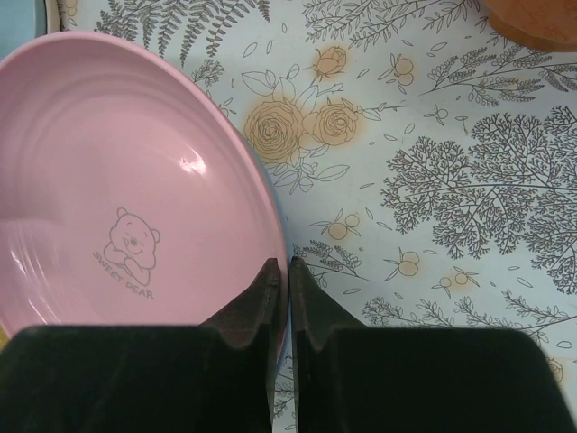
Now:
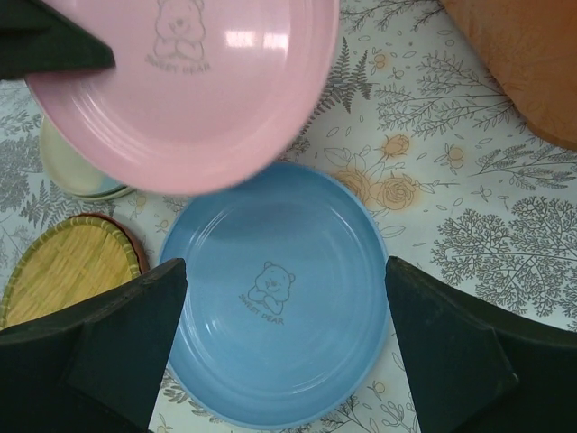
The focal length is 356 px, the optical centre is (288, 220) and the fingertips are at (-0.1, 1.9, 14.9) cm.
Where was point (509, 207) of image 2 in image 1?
[469, 130]
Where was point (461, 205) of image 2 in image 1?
[413, 132]
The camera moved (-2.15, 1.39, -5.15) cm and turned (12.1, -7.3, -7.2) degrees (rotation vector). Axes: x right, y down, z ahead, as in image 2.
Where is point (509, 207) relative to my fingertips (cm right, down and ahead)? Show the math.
In image 1: (469, 130)
Lens distortion: small
Without the rotation = (469, 130) rotated by (-12.1, 7.3, 7.2) degrees = (531, 230)
Shift in y = 230 - 207 = 23 px
Pixels from centre = 230 - 220 = 10 px
Depth = (focal length * move down - pixels from centre * move ahead) / shift = (356 * 1.39 - 10 * (-5.15)) / 23 = (494.84 - (-51.5)) / 23 = 546.34 / 23 = 23.8 cm
Right of the camera ≈ 15.0 cm
Down from the camera ≈ -0.8 cm
From the fingertips = (right, down, depth) - fingertips = (15.0, -0.8, 23.8) - (-0.1, 1.9, 14.9) = (15.1, -2.7, 8.9) cm
Would closing now pinch that exact spot? no
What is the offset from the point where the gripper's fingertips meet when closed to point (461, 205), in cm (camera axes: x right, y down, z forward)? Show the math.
In image 1: (413, 132)
Lens distortion: small
Without the rotation = (413, 132) rotated by (-12.1, 7.3, 7.2) degrees = (469, 226)
Shift in y = 226 - 205 = 21 px
Pixels from centre = 226 - 220 = 6 px
Depth = (focal length * move down - pixels from centre * move ahead) / shift = (356 * 1.39 - 6 * (-5.15)) / 21 = (494.84 - (-30.9)) / 21 = 525.74 / 21 = 25.0 cm
Right of the camera = (x - centre x) * depth / focal length = (461 - 288) * 25.0 / 356 = 12.1 cm
Down from the camera = (y - centre y) * depth / focal length = (205 - 220) * 25.0 / 356 = -1.1 cm
From the fingertips = (right, down, depth) - fingertips = (12.1, -1.1, 25.0) - (-0.1, 1.9, 14.9) = (12.2, -3.0, 10.1) cm
Would closing now pinch that exact spot? no
